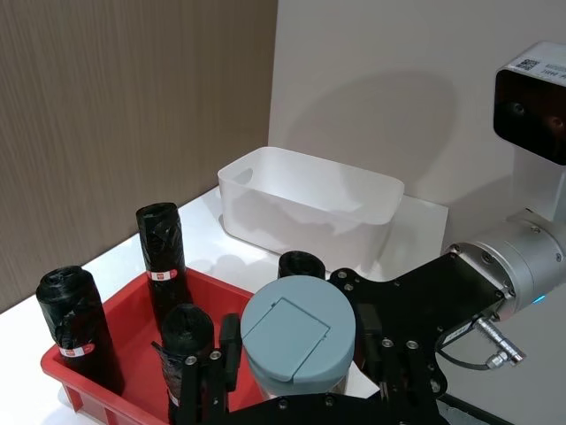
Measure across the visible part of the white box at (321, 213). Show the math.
True size ≈ 27.5 cm
Endpoints: (220, 186), (388, 231)
Size in pixels = √((388 - 220)² + (231 - 186)²) = 174 px
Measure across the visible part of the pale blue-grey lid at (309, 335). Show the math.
True size ≈ 5.2 cm
Endpoints: (241, 335), (355, 335)
Size in pixels = 355 - 241 = 114 px
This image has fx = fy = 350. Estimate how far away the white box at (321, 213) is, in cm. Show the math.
Depth = focal length · true size / size in pixels = 350 · 27.5 / 174 = 55.3 cm
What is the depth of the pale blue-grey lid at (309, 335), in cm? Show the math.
Depth = focal length · true size / size in pixels = 350 · 5.2 / 114 = 16.0 cm
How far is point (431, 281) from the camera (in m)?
0.215
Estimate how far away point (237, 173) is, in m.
0.650
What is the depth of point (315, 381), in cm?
15.2
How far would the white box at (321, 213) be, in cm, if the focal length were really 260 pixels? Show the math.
Depth = focal length · true size / size in pixels = 260 · 27.5 / 174 = 41.1 cm
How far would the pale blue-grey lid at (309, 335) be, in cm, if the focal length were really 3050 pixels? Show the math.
Depth = focal length · true size / size in pixels = 3050 · 5.2 / 114 = 139.1 cm
